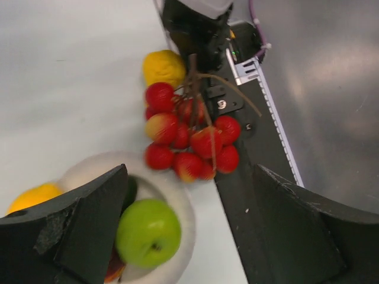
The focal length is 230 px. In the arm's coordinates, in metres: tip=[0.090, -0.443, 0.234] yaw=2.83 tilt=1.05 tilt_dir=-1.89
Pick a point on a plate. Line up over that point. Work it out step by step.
Plate: at (172, 183)
Where the gripper would land: (188, 176)
Offset right in the picture ≈ -0.022 m
Offset up in the picture ≈ -0.008 m
Picture right, in the arm's axes = (cos(yaw), sin(yaw)) = (cos(2.83), sin(2.83)) = (-0.952, 0.307)
Picture up, in the arm's axes = (-sin(yaw), cos(yaw)) = (-0.307, -0.952)
Move = offset right × picture right + offset up × picture up = -0.022 × (-0.952, 0.307) + (-0.008) × (-0.307, -0.952) = (0.023, 0.001) m
New position = tip + move = (0.090, -0.443) + (0.023, 0.001) = (0.113, -0.442) m
Length of the move = √(0.023² + 0.001²) = 0.023 m
Lined up before the move (within 0.02 m)? 0.023 ≥ 0.02, so no
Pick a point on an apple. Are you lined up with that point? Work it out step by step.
Apple: at (148, 232)
Where the gripper would land: (188, 176)
Offset right in the picture ≈ -0.045 m
Offset up in the picture ≈ -0.061 m
Picture right, in the arm's axes = (cos(yaw), sin(yaw)) = (cos(2.83), sin(2.83)) = (-0.952, 0.307)
Picture up, in the arm's axes = (-sin(yaw), cos(yaw)) = (-0.307, -0.952)
Move = offset right × picture right + offset up × picture up = -0.045 × (-0.952, 0.307) + (-0.061) × (-0.307, -0.952) = (0.062, 0.044) m
New position = tip + move = (0.090, -0.443) + (0.062, 0.044) = (0.152, -0.399) m
Length of the move = √(0.062² + 0.044²) = 0.076 m
Lined up (within 0.02 m)? 0.076 ≥ 0.02, so no
